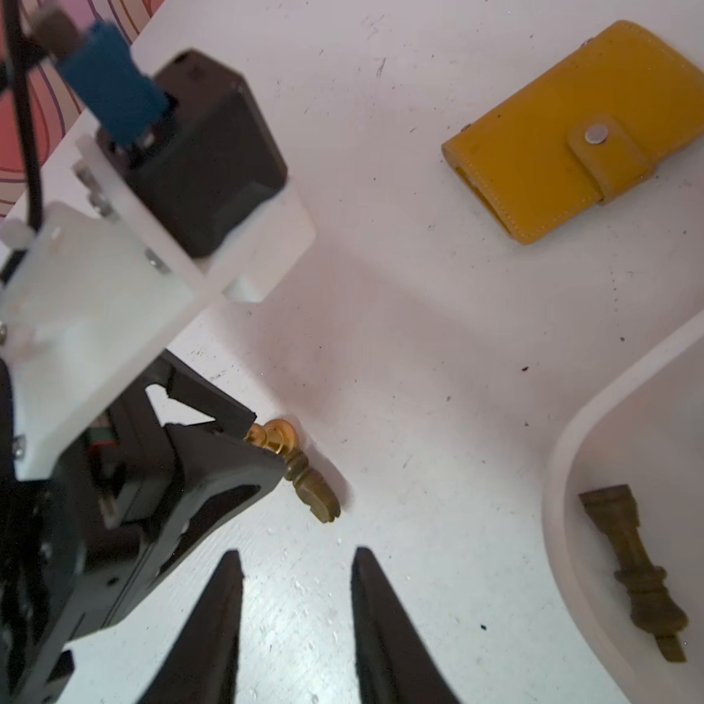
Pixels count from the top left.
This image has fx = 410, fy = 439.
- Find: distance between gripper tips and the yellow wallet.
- About 234 mm
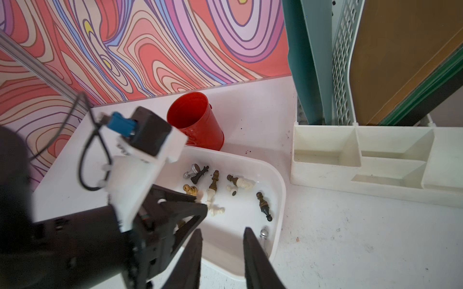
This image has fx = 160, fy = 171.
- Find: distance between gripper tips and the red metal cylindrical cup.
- About 335 mm
